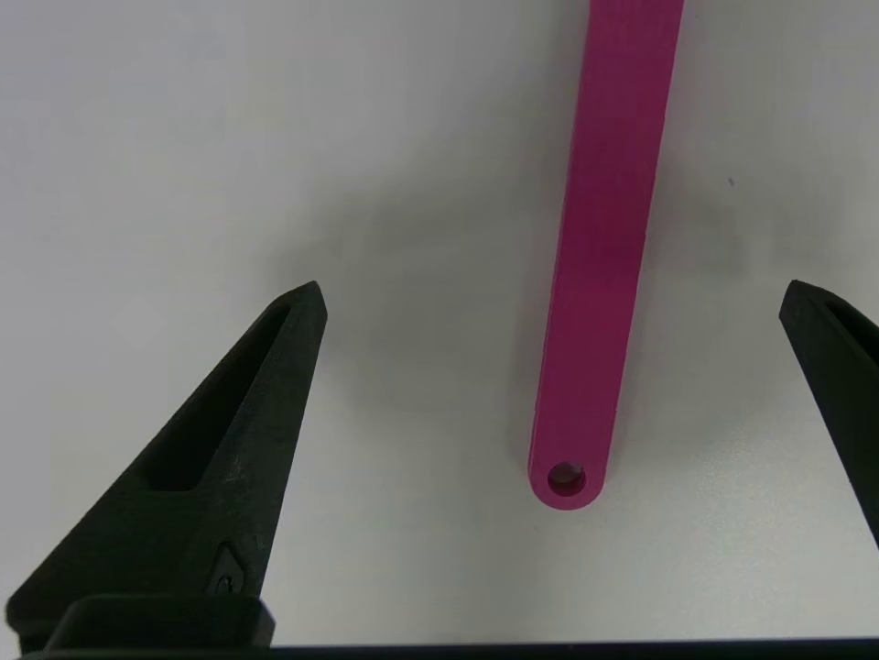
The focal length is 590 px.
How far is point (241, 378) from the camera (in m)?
0.092
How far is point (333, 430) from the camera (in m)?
0.149
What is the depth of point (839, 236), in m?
0.134
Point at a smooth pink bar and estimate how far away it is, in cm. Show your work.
Position in the image: (631, 42)
Opposite edges: (558, 244), (641, 257)
Apparent span = sqrt((641 - 558)^2 + (257 - 244)^2) = 84 px
Real span: about 1.8 cm
Depth = focal length * real span / apparent span = 590 * 1.8 / 84 = 12.6 cm
